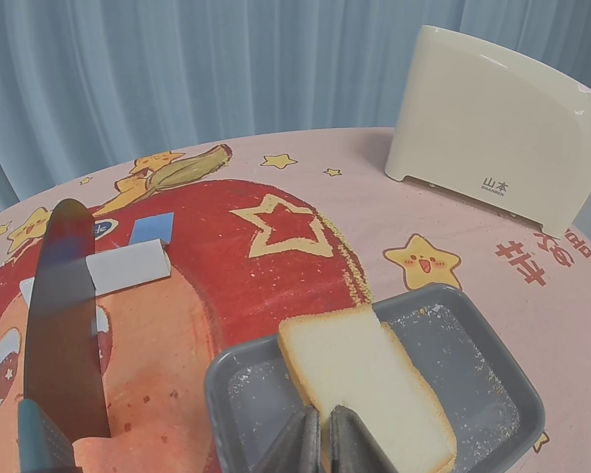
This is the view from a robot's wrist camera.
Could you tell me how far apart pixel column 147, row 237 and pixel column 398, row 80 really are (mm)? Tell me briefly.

Around 1053 millimeters, point to point.

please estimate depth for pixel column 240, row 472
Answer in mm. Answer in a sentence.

That's 77 millimeters.

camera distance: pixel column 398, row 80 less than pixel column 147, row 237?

Nope.

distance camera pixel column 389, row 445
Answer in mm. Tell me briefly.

Approximately 66 millimeters.

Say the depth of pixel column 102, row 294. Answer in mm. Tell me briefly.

Depth: 155 millimeters.

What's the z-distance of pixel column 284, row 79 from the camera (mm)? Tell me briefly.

Roughly 794 millimeters.

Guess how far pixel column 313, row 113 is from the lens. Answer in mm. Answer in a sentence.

Its depth is about 885 millimeters.

